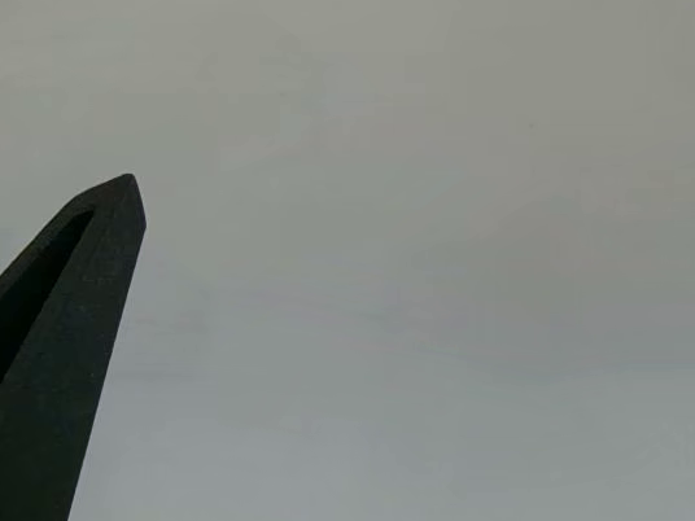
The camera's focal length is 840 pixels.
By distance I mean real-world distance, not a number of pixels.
(1) For the log: distance between point (x=349, y=34) and point (x=199, y=184)? Reply in plain English.
Solution: Somewhere around 0.186 metres.
(2) Give the depth of point (x=349, y=34) relative to the camera. Reply in plain English.
Solution: Roughly 0.599 metres.
(3) At what distance from the camera does point (x=402, y=79) appear? Reply in plain English.
Solution: The depth is 0.558 metres.
(4) Point (x=199, y=184) vs point (x=447, y=417): how much deeper into the scene is the first? Reply in plain English.
Solution: 0.116 metres, approximately.
(5) Give me the range from the camera to point (x=234, y=445). Reply in plain English.
Solution: 0.362 metres, roughly.
